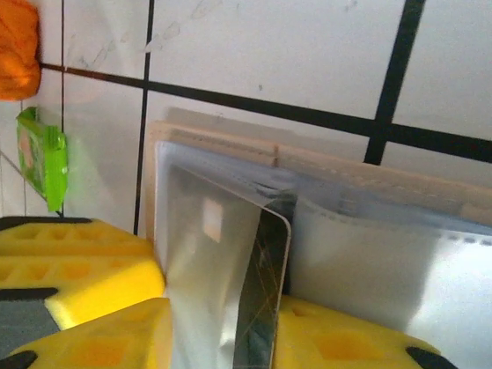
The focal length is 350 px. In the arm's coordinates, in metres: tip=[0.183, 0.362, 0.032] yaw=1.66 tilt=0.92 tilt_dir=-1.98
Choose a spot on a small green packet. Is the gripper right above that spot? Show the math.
Small green packet: at (43, 152)
Going straight down, the gripper lands at: (231, 309)
Error right in the picture ~ -0.160 m
Error up in the picture ~ 0.048 m
Picture right, in the arm's axes = (cos(yaw), sin(yaw)) = (cos(1.66), sin(1.66)) = (-0.089, 0.996)
Picture up, in the arm's axes = (-sin(yaw), cos(yaw)) = (-0.996, -0.089)
Move = error right * picture right + error up * picture up = -0.160 * (-0.089, 0.996) + 0.048 * (-0.996, -0.089) = (-0.034, -0.164) m
Goal = tip + move = (0.183, 0.362) + (-0.034, -0.164) = (0.149, 0.198) m
Distance to move = sqrt((-0.034)**2 + (-0.164)**2) = 0.167 m
Lined up (within 0.02 m)? 0.167 >= 0.02, so no
